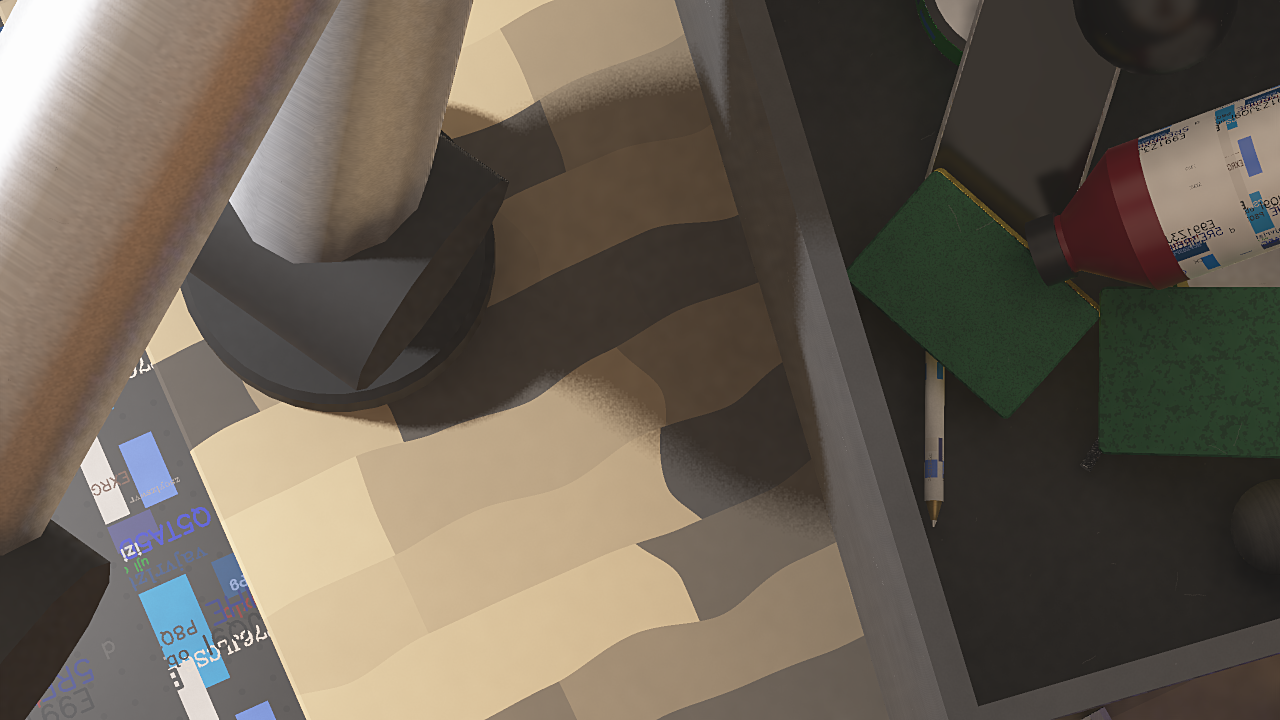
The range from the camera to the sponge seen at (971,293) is 1.54 metres.
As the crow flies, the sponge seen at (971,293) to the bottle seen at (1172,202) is 0.11 metres.
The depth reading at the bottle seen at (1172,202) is 1.47 metres.
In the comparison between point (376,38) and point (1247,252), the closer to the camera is point (376,38).
